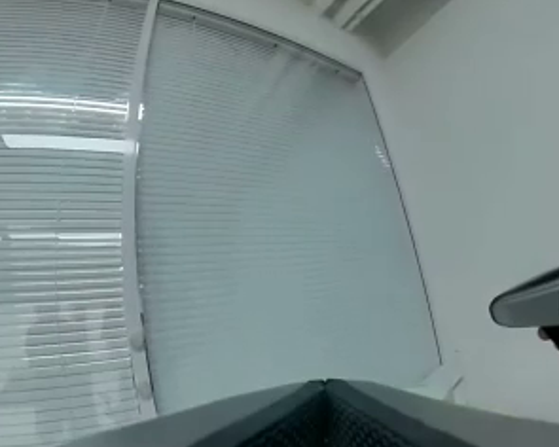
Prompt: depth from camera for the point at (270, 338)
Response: 75.2 cm.

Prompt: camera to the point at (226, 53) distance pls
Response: 103.5 cm.

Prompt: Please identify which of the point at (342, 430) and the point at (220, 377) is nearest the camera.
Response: The point at (342, 430).

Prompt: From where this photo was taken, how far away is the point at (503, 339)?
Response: 91.9 cm.

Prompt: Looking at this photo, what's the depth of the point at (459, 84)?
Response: 124.6 cm.

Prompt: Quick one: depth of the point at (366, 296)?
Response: 96.9 cm.

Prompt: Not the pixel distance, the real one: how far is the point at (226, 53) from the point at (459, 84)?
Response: 115.4 cm.

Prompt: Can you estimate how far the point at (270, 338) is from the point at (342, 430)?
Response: 71.1 cm.

